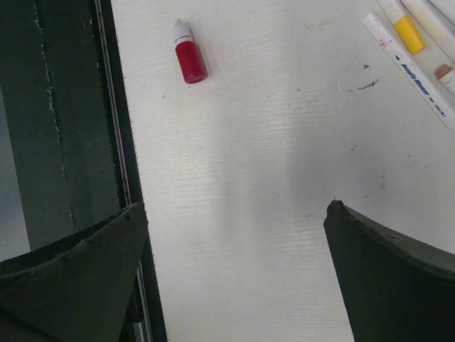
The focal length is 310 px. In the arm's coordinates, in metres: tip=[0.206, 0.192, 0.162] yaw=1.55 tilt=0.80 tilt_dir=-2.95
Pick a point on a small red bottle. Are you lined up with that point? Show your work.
Small red bottle: at (185, 48)
Spot straight below the gripper: (269, 177)
Offset right in the image ≈ -0.074 m
Offset up in the image ≈ 0.118 m
Image right, in the arm's axes = (cos(yaw), sin(yaw)) = (cos(1.55), sin(1.55)) = (0.021, 1.000)
Image up, in the arm's axes = (-sin(yaw), cos(yaw)) = (-1.000, 0.021)
Move = offset right * image right + offset up * image up = -0.074 * (0.021, 1.000) + 0.118 * (-1.000, 0.021) = (-0.120, -0.072) m
New position = tip + move = (0.206, 0.192) + (-0.120, -0.072) = (0.086, 0.120) m
Distance to move = sqrt((-0.120)^2 + (-0.072)^2) = 0.140 m
Lined up (within 0.02 m)? 0.140 >= 0.02, so no
